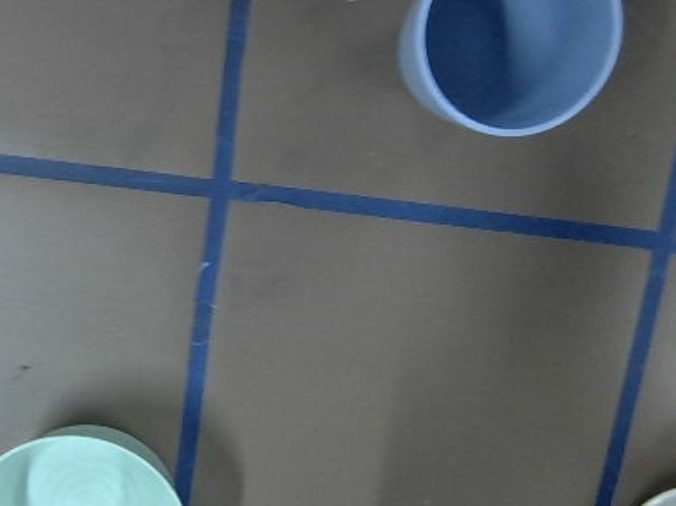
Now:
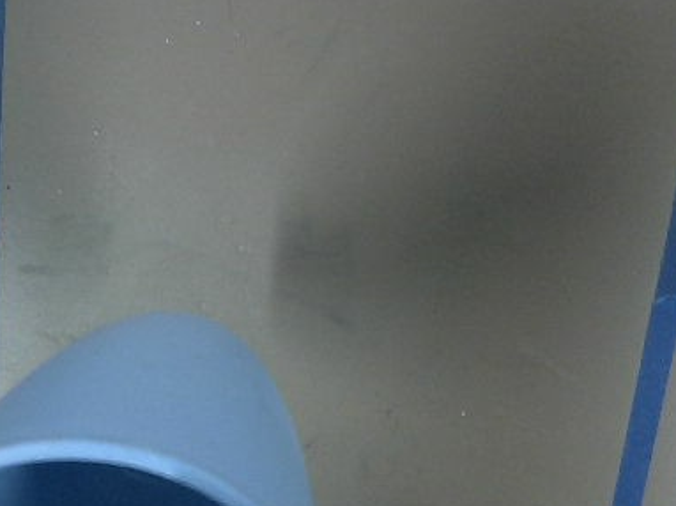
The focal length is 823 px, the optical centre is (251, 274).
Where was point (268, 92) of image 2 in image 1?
out of view
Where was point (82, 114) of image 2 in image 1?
out of view
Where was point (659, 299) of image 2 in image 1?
out of view
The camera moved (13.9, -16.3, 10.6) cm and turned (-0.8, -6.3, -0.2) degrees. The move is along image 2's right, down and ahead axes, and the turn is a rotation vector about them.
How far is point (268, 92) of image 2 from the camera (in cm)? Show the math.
Same point in image 1: out of view, so can't triangulate
Estimated depth ~ 27.4 cm
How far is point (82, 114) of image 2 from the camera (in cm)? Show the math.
Same point in image 1: out of view, so can't triangulate
Estimated depth ~ 28.3 cm
